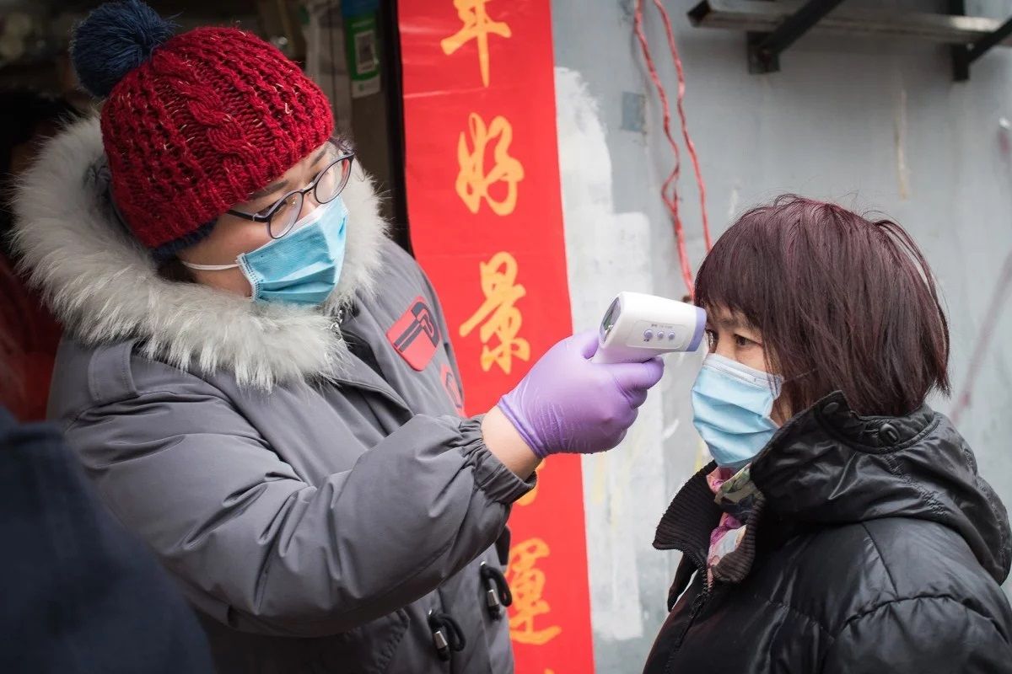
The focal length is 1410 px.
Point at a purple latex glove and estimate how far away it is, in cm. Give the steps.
Position in the image: (578, 399)
Edges: (509, 419), (663, 371)
Size in the image = √((663 - 509)² + (419 - 371)²) = 161 px
Physical size ≈ 13.5 cm
Depth = focal length · physical size / size in the image = 1410 · 13.5 / 161 = 118.2 cm
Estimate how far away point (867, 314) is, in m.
1.127
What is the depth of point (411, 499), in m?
1.117
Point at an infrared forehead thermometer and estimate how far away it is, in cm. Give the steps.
Position in the image: (648, 328)
Edges: (598, 337), (705, 318)
Size in the image = √((705 - 598)² + (337 - 318)²) = 109 px
Physical size ≈ 9.1 cm
Depth = focal length · physical size / size in the image = 1410 · 9.1 / 109 = 117.7 cm
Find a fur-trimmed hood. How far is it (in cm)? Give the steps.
Position in the image: (156, 303)
Edges: (16, 224), (344, 345)
Size in the image = √((344 - 16)² + (345 - 224)²) = 350 px
Physical size ≈ 31.9 cm
Depth = focal length · physical size / size in the image = 1410 · 31.9 / 350 = 128.5 cm
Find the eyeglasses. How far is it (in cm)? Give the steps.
Position in the image: (297, 197)
Edges: (253, 221), (354, 157)
Size in the image = √((354 - 253)² + (221 - 157)²) = 120 px
Physical size ≈ 11.2 cm
Depth = focal length · physical size / size in the image = 1410 · 11.2 / 120 = 131.6 cm
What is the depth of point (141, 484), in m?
1.174
